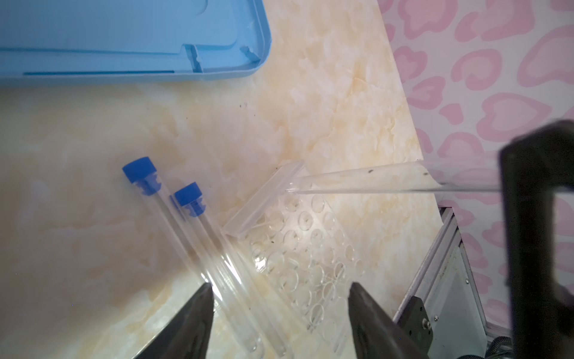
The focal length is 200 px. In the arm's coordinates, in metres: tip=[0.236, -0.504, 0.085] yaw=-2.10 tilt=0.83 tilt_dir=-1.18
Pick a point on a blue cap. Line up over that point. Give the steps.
Blue cap: at (138, 168)
Spot straight below the gripper: (224, 263)
Gap right in the image ≈ -0.060 m
Gap up in the image ≈ 0.060 m
Image right, in the arm's axes = (cos(yaw), sin(yaw)) = (cos(-2.10), sin(-2.10)) = (-0.505, -0.863)
Image up, in the arm's axes = (-sin(yaw), cos(yaw)) = (0.863, -0.505)
Move = gap right × image right + gap up × image up = -0.060 × (-0.505, -0.863) + 0.060 × (0.863, -0.505) = (0.082, 0.021) m
Target = tip + move = (0.236, -0.504) + (0.082, 0.021) = (0.318, -0.483) m
Distance to move = √(0.082² + 0.021²) = 0.085 m
Lined up to begin with (within 0.02 m)? 0.085 ≥ 0.02, so no
